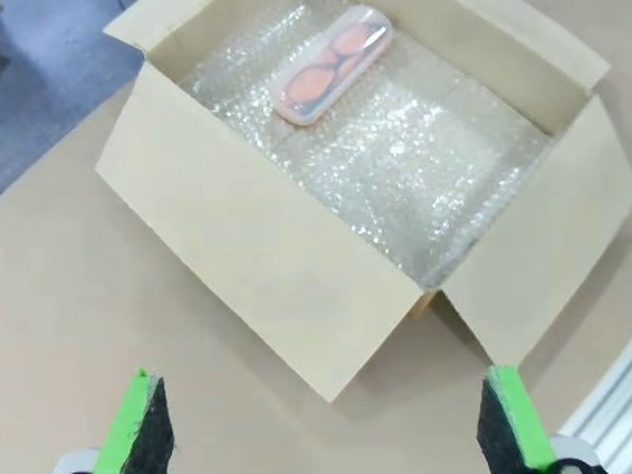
**distance from camera to the spot at pixel (155, 132) (mm)? A rough figure will do.**
516 mm

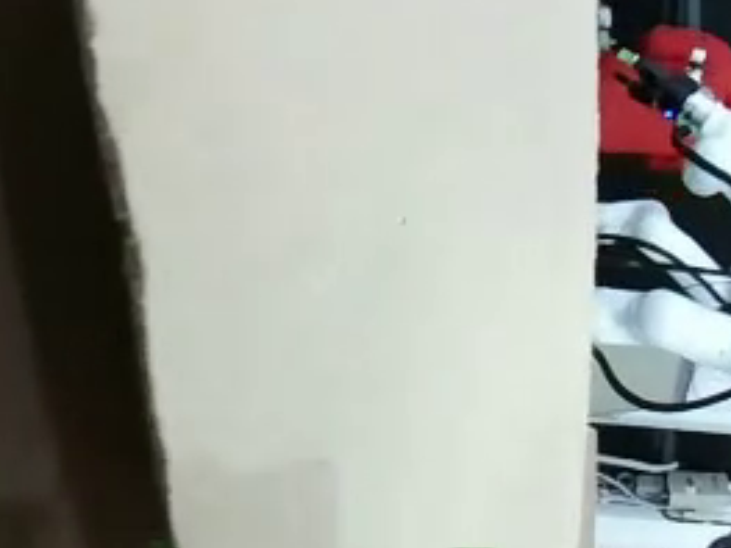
**distance from camera to the spot at pixel (309, 134) (mm)? A rough figure will do.**
131 mm

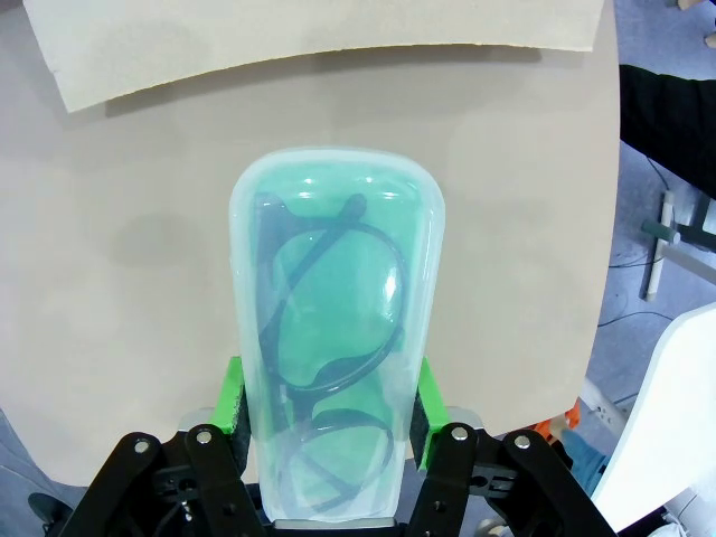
**distance from camera to the spot at pixel (28, 162) (mm)? A rough figure will do.**
211 mm

